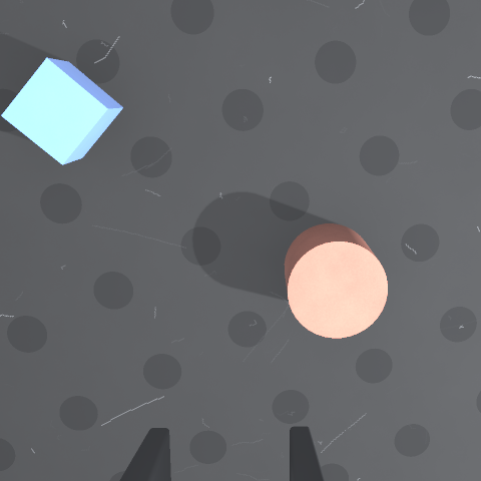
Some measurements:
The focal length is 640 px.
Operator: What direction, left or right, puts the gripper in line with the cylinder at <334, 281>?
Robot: right
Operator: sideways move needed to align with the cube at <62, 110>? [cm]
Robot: 9.9 centimeters left
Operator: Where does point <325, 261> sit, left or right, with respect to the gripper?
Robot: right
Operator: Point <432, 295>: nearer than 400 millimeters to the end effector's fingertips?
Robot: yep
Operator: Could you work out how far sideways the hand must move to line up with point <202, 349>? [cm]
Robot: 3.7 centimeters left
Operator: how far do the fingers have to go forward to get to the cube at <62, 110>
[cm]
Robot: around 21.3 centimeters
